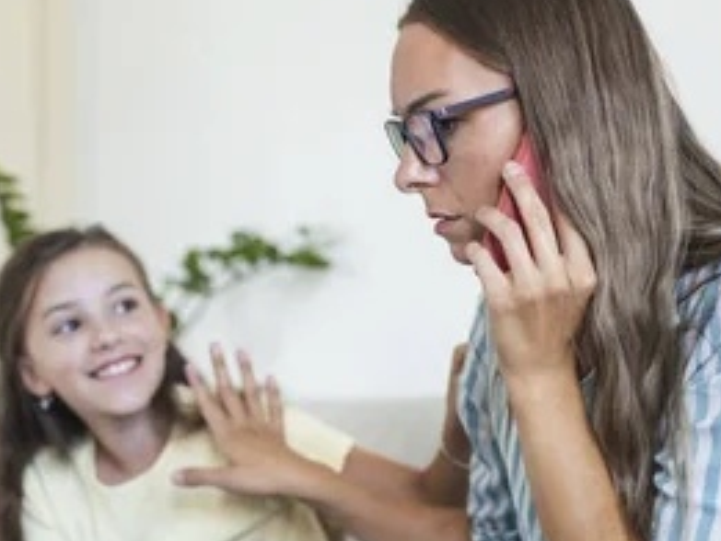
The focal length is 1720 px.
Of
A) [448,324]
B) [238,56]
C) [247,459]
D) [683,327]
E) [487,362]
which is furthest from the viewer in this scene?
[238,56]

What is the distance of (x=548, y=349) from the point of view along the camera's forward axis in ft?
3.82

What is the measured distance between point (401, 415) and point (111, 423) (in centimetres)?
37

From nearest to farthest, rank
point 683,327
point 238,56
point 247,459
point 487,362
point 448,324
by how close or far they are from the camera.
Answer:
point 683,327, point 487,362, point 247,459, point 448,324, point 238,56

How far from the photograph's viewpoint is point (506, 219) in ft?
3.95

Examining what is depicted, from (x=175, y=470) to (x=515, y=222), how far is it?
2.73ft

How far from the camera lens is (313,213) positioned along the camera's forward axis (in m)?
2.82

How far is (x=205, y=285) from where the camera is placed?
2873mm

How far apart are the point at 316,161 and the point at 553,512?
5.70ft

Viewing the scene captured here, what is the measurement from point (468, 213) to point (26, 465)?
0.92 meters

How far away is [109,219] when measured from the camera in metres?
3.35

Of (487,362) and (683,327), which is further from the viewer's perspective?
(487,362)

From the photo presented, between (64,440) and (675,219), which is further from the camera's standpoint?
(64,440)

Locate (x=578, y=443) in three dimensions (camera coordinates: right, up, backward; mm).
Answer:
(143, -114, -1139)

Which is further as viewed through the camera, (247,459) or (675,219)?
(247,459)

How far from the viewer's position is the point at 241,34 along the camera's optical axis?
3.01m

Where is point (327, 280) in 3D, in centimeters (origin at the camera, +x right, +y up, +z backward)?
(-5, -2, -280)

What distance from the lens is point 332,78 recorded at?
279cm

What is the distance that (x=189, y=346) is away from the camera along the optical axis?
3.13 meters

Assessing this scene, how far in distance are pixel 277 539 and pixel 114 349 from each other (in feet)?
0.95

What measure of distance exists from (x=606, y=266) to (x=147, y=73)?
2141 mm

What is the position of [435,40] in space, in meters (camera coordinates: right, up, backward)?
(0.05, 0.17, -1.29)

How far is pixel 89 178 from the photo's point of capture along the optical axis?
3422mm
